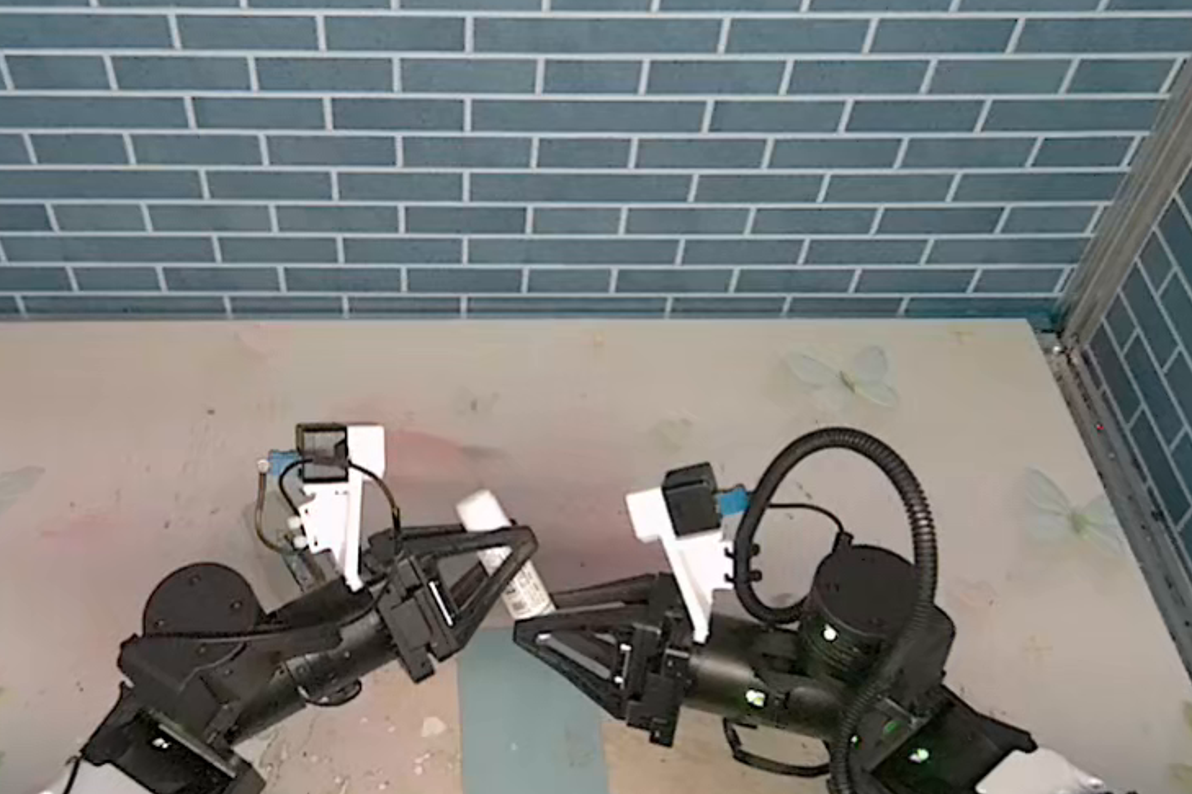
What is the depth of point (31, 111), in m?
1.08
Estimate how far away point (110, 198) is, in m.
1.16
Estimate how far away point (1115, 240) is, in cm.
118.3
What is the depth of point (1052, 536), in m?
1.08
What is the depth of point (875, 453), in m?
0.55
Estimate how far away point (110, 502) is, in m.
1.09
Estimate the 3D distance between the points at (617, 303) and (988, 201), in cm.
37.4
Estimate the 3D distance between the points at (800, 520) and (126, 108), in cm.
71.9
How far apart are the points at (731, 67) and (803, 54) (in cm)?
6.1
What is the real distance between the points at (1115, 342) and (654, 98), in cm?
56.2
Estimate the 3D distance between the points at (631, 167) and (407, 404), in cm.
31.1
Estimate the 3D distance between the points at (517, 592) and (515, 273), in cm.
59.9
